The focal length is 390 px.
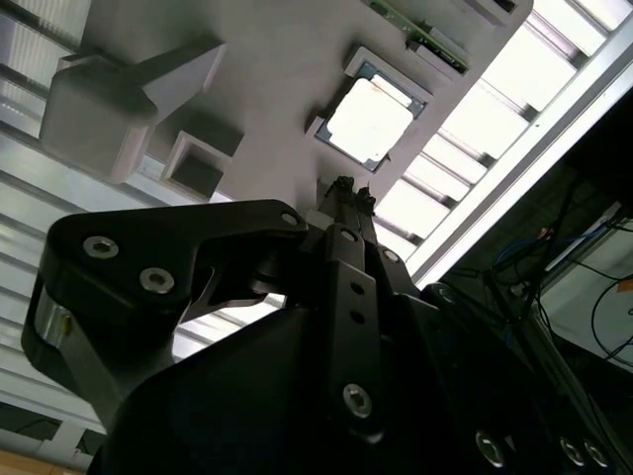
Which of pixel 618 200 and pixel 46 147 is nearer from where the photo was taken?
pixel 46 147

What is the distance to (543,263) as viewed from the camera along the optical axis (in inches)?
42.74

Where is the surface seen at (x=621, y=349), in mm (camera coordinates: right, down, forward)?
(1083, 403, 1369)

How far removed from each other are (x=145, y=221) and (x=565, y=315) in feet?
4.95

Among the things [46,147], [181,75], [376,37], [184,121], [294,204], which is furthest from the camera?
[294,204]

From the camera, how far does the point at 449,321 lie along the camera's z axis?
10.2 centimetres

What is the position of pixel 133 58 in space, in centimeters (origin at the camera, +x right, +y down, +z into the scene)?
(-11.2, -10.9, 24.0)

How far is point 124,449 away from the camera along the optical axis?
0.165 ft

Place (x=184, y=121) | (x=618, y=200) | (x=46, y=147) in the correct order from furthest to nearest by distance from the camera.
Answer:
(x=618, y=200)
(x=184, y=121)
(x=46, y=147)

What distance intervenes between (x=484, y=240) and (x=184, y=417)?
4.491 feet

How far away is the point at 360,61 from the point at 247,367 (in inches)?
8.10

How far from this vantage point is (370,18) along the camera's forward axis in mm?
225

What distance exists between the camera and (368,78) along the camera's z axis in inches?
9.16

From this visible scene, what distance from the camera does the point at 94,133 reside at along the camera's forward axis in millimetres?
121

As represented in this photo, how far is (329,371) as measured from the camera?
0.07 m

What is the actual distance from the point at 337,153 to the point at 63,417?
44.7 cm

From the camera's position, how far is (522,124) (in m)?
0.26

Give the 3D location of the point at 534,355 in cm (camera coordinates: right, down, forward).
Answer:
(56.0, 30.6, 99.2)

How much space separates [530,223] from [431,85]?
1.19 meters

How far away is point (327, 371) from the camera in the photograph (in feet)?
0.22

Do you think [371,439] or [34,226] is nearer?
[371,439]

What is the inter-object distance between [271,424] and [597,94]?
296mm

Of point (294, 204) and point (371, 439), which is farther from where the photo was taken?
point (294, 204)
